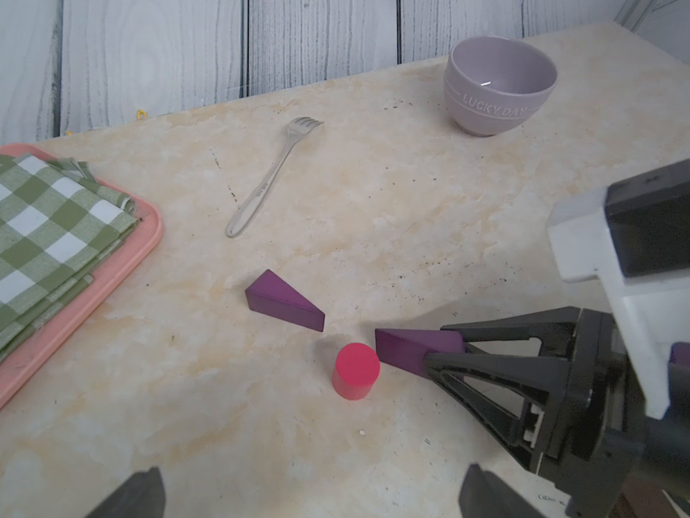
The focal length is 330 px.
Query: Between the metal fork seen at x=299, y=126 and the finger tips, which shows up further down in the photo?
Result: The finger tips
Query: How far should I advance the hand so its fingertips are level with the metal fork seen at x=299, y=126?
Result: 13.6 inches
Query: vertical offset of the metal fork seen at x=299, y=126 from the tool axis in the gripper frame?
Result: Up: 2.9 inches
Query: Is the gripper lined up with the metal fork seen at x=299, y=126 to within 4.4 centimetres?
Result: No
